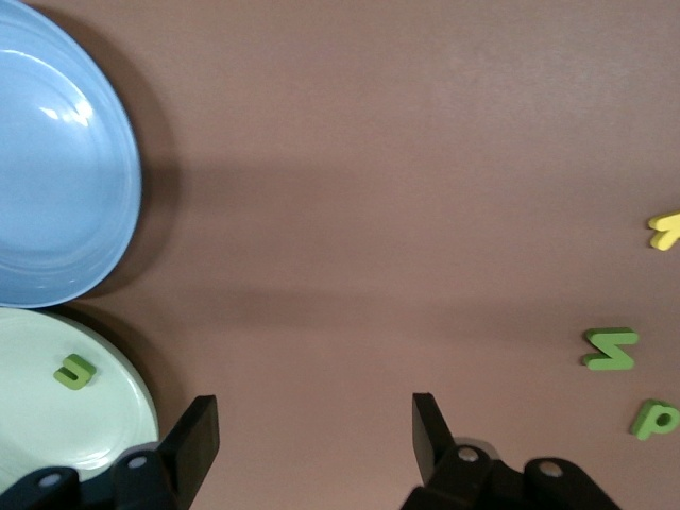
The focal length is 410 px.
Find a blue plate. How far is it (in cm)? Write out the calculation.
Pixel: (69, 158)
Opposite edges: (70, 38), (70, 299)
Size in pixels = 299 - 38 = 261 px
Real size ~ 16.4 cm
Depth = focal length * real size / size in pixels = 410 * 16.4 / 261 = 25.8 cm
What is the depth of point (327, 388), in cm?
32.1
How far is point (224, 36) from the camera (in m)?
0.252
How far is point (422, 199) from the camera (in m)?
0.274
